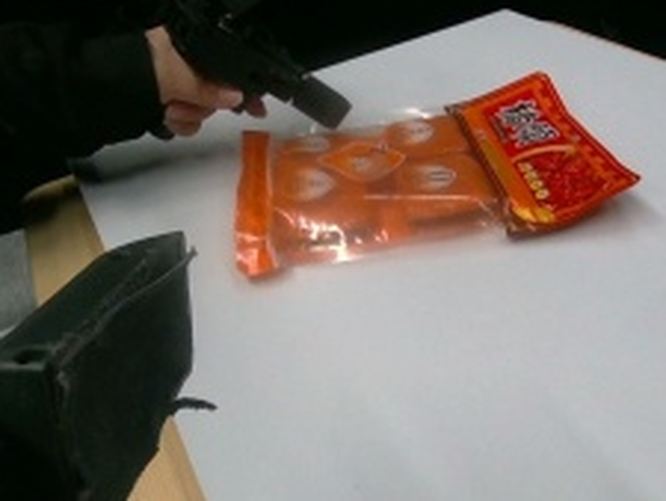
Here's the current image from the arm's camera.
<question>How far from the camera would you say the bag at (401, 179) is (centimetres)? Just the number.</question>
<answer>42.7</answer>
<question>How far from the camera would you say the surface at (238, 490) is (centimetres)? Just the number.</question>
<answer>28.7</answer>
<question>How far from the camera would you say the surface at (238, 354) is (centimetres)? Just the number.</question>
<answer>35.3</answer>
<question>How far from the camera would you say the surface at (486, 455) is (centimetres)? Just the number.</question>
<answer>27.9</answer>
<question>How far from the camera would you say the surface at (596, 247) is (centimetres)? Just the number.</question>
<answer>37.5</answer>
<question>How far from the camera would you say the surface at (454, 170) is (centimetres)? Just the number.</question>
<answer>42.9</answer>
